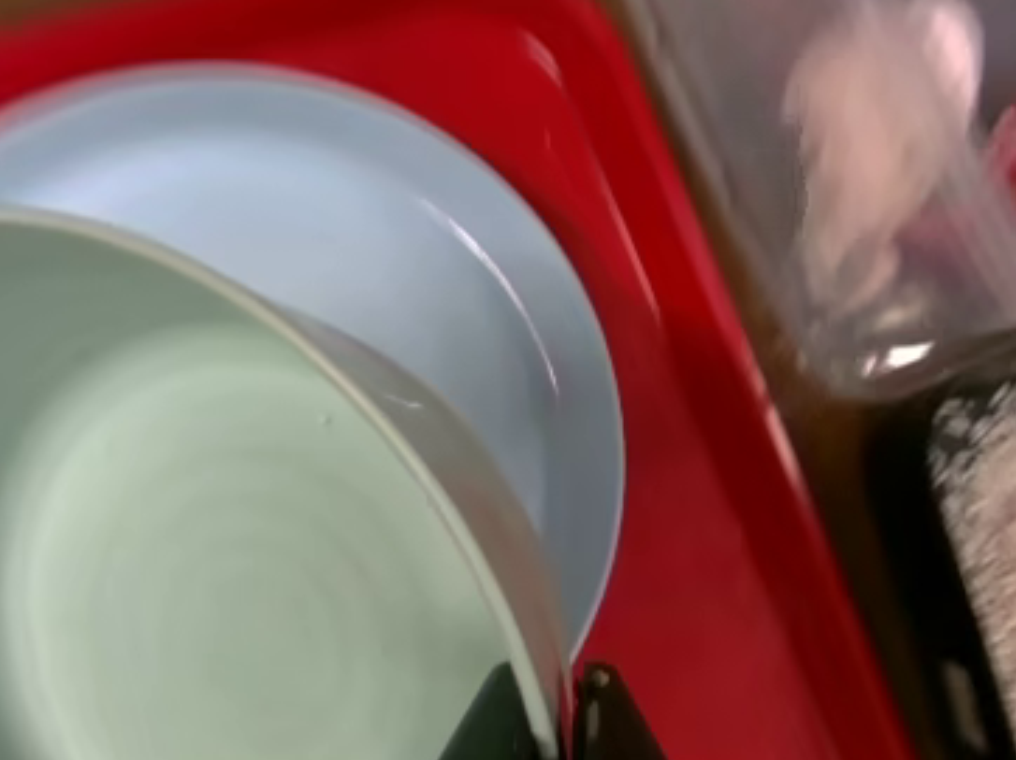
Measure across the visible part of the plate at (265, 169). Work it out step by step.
Physical size ≈ 16.4 cm
Edges: (29, 98), (622, 462)
Apparent size = √((622 − 29)² + (462 − 98)²) = 696 px
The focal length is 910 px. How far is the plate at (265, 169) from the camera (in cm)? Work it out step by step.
Depth = focal length × physical size ÷ apparent size = 910 × 16.4 ÷ 696 = 21.4 cm
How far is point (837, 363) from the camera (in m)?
0.253
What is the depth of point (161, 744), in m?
0.129
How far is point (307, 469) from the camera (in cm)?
12.7
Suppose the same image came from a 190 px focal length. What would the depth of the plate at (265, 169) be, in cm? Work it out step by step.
Depth = focal length × physical size ÷ apparent size = 190 × 16.4 ÷ 696 = 4.5 cm
